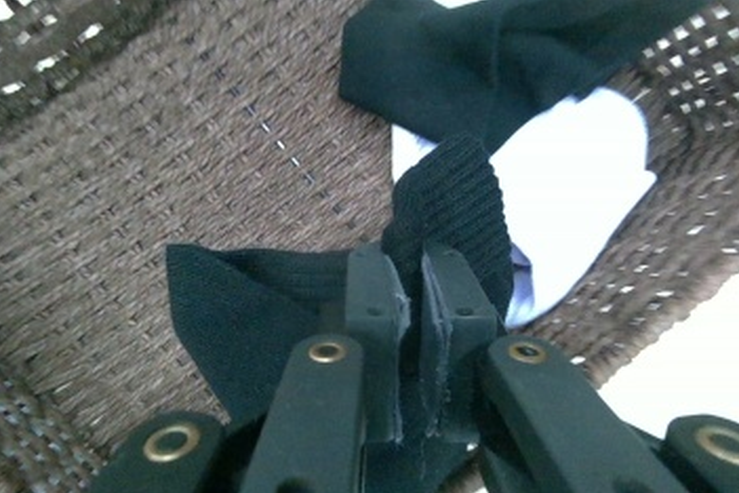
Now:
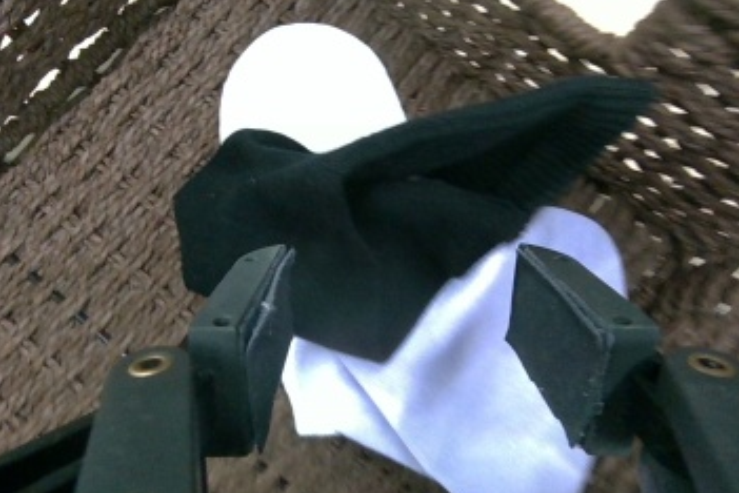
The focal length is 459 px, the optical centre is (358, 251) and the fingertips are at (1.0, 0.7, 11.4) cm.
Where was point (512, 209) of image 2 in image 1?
[592, 69]
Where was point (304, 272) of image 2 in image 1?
[440, 90]
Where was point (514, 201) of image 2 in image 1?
[596, 62]
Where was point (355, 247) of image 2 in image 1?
[486, 71]
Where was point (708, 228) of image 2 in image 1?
[717, 117]
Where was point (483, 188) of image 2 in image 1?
[578, 49]
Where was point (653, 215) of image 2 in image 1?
[680, 106]
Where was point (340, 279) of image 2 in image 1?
[466, 95]
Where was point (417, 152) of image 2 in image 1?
[544, 10]
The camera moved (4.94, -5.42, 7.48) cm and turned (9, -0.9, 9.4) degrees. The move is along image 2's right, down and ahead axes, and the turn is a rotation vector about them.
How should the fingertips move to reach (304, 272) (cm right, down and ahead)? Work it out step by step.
In image 1: (440, 90)
Lens distortion: small
Corrected for the turn = (440, 90) rotated by (-9, 0.9, -9.4) degrees = (423, 156)
Parallax in x = 423 - 304 = 119 px
Pixels from centre = 423 - 358 = 65 px
Depth = (focal length · move right - pixels from centre · move ahead) / parallax = (459 · 4.94 - 65 · 7.48) / 119 = (2267.46 - 486.2) / 119 = 1781.26 / 119 = 15.0 cm
Right of the camera = (x - centre x) · depth / focal length = (304 - 358) · 15.0 / 459 = -1.8 cm
Down from the camera = (y - centre y) · depth / focal length = (272 - 251) · 15.0 / 459 = 0.7 cm
From the fingertips = (right, down, depth) - fingertips = (-1.8, 0.7, 15.0) - (1.0, 0.7, 11.4) = (-2.8, 0.0, 3.6) cm
Between the fingers? no
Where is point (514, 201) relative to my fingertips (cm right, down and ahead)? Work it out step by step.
In image 1: (596, 62)
Lens distortion: small
Corrected for the turn = (596, 62) rotated by (-9, 0.9, -9.4) degrees = (565, 106)
Parallax in y = 106 - 201 = -95 px
Pixels from centre = 106 - 251 = -145 px
Depth = (focal length · move down - pixels from centre · move ahead) / parallax = (459 · (-5.42) - (-145) · 7.48) / (-95) = (-2487.78 - (-1084.6)) / (-95) = -1403.18 / (-95) = 14.8 cm
Right of the camera = (x - centre x) · depth / focal length = (514 - 358) · 14.8 / 459 = 5.0 cm
Down from the camera = (y - centre y) · depth / focal length = (201 - 251) · 14.8 / 459 = -1.6 cm
From the fingertips = (right, down, depth) - fingertips = (5.0, -1.6, 14.8) - (1.0, 0.7, 11.4) = (4.0, -2.3, 3.4) cm
Between the fingers? no
